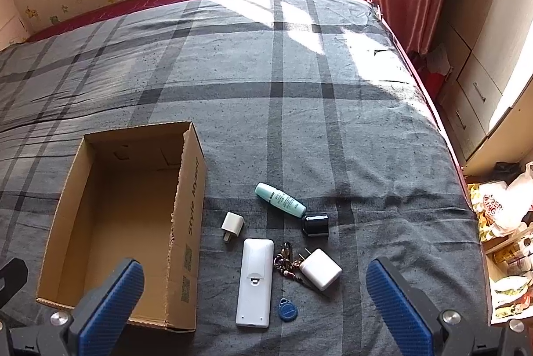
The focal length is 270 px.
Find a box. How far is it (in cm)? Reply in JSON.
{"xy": [131, 199], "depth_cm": 46.4}
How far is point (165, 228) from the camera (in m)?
0.433
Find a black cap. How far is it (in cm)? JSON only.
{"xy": [314, 225], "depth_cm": 39.3}
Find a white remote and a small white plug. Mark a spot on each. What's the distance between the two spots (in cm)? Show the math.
White remote: at (258, 252), depth ≈ 39.4 cm
Small white plug: at (234, 222), depth ≈ 41.1 cm
Gap across the image ≈ 5.6 cm
Depth gap = 41.1 - 39.4 = 1.7 cm
Straight-line distance = sqrt(gap across the image^2 + depth gap^2) = sqrt(5.6^2 + 1.7^2) = 5.9 cm
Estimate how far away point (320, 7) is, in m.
0.777
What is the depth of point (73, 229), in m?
0.366
